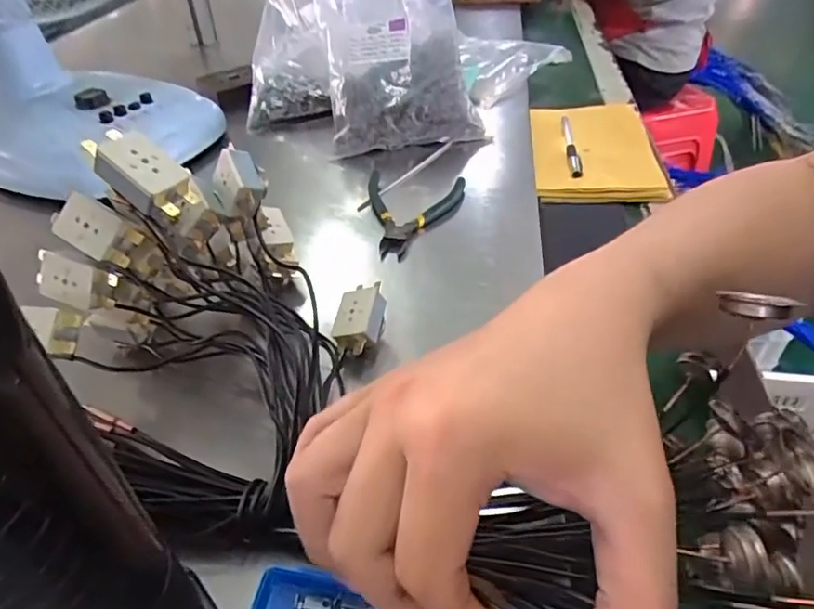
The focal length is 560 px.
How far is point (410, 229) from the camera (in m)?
0.48
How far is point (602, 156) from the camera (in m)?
0.62
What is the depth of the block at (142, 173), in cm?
28.3
